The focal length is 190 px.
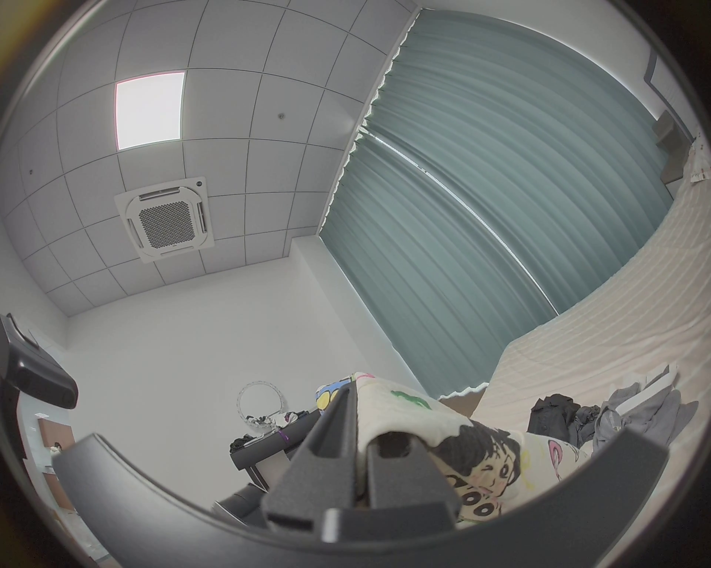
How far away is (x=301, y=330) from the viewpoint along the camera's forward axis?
2408 mm

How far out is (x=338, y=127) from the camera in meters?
1.73

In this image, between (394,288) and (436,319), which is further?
(394,288)

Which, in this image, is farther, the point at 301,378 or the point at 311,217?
the point at 311,217

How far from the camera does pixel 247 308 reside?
2271 mm

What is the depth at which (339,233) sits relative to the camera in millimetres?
2614

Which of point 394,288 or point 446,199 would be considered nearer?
point 446,199

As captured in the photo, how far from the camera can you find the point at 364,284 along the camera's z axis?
2480mm

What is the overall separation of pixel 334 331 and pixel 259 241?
1.60m

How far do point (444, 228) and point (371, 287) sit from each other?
1173 mm

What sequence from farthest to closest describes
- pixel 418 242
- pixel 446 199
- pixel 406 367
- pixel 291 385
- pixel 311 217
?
1. pixel 311 217
2. pixel 406 367
3. pixel 291 385
4. pixel 418 242
5. pixel 446 199

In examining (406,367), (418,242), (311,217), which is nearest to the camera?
(418,242)

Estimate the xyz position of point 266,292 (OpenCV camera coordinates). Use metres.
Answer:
(-1.245, 0.103, 2.520)

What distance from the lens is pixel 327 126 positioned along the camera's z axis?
65.15 inches

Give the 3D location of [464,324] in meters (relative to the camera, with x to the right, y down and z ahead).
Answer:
(0.976, 0.357, 1.551)

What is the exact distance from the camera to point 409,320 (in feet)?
6.72

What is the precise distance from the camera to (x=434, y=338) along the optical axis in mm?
1840

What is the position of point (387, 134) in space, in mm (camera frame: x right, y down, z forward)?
(319, -1507, 1604)

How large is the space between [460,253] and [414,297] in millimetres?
671

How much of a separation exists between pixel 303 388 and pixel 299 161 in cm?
255.0

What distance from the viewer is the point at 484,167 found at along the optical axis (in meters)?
1.09

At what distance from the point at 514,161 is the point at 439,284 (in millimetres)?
1167

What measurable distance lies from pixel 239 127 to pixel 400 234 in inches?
71.37
